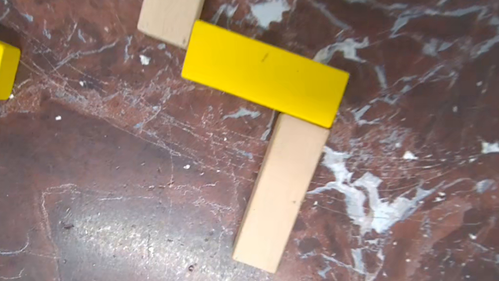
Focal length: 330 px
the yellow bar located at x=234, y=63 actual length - 8.9 cm
